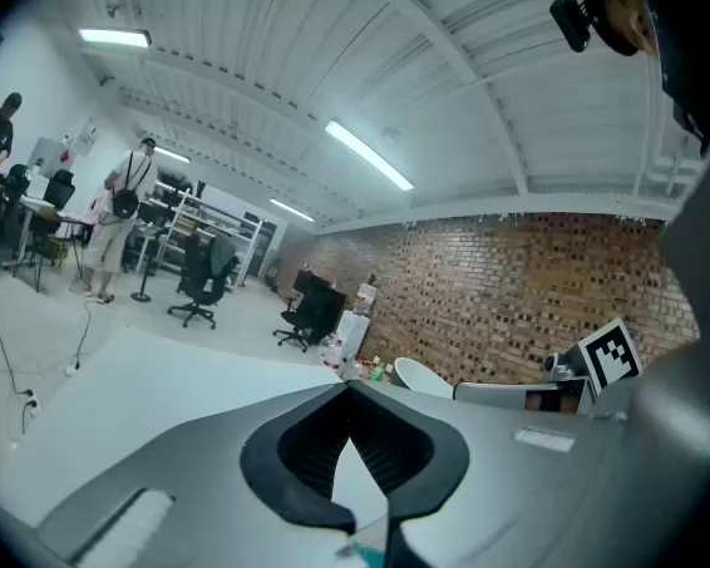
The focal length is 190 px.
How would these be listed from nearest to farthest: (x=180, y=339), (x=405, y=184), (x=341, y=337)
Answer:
(x=180, y=339) → (x=405, y=184) → (x=341, y=337)

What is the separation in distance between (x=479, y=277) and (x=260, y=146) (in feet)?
12.356

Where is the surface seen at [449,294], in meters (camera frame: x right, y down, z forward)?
(1.023, 0.110, 1.945)

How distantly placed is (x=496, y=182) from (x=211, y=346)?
12.156ft

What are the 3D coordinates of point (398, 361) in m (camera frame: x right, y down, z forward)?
(0.383, 0.680, 1.581)

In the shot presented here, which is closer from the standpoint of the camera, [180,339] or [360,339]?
[180,339]

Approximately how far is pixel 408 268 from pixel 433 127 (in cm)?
168.7

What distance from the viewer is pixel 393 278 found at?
8.779 feet

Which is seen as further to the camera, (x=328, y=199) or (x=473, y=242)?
(x=328, y=199)

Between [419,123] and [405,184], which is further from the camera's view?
[405,184]

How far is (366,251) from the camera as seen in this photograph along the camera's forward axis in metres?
3.366

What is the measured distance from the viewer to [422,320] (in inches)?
82.97

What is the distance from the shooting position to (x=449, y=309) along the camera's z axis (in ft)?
6.210

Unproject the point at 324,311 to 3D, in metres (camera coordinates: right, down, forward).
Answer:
(-0.502, 0.457, 3.055)

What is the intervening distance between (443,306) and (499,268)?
686 millimetres

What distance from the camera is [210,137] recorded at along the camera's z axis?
223.6 centimetres

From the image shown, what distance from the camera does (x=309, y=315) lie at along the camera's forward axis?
2.867 meters

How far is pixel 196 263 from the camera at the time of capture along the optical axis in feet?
5.715

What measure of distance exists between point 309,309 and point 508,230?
2812mm

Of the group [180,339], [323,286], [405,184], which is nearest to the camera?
[180,339]

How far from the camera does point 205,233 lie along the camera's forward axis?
11.277ft

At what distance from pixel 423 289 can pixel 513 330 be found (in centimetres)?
107.9

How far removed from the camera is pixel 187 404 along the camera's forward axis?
0.946ft
